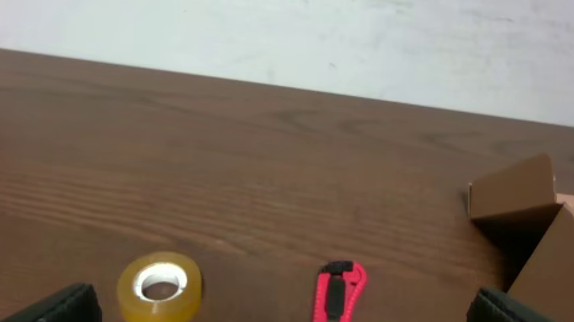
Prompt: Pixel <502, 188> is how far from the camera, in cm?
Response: 34.6 cm

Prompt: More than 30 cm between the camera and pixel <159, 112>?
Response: yes

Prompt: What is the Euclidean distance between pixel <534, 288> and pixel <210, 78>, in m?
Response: 0.501 m

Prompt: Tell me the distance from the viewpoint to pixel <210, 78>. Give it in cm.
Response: 62.2 cm

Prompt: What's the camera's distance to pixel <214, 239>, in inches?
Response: 13.3 in

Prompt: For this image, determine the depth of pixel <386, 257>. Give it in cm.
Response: 34.1 cm

